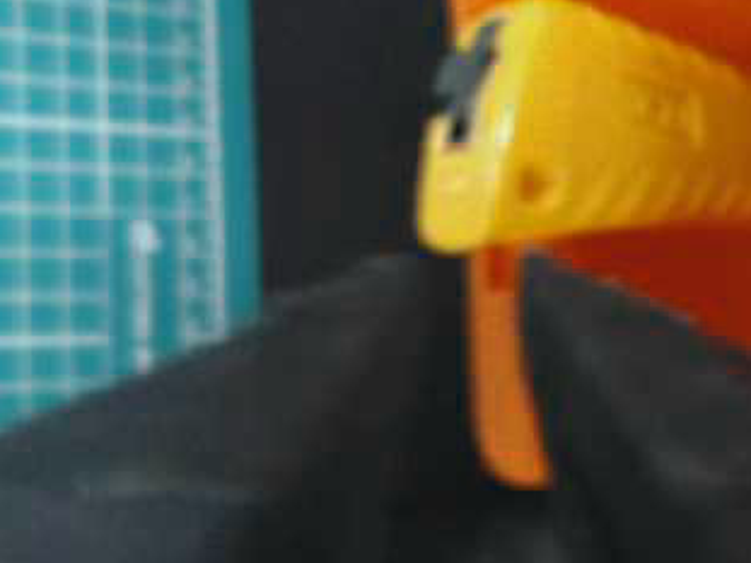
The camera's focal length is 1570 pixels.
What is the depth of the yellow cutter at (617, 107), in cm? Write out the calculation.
Actual span: about 3.1 cm
Edges: (615, 18), (621, 228)
Span in pixels = sqrt((621 - 615)^2 + (228 - 18)^2) = 210 px
Depth = focal length * actual span / span in pixels = 1570 * 3.1 / 210 = 23.2 cm
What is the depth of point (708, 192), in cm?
25.5
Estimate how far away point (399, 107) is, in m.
0.40
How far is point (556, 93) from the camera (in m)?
0.21
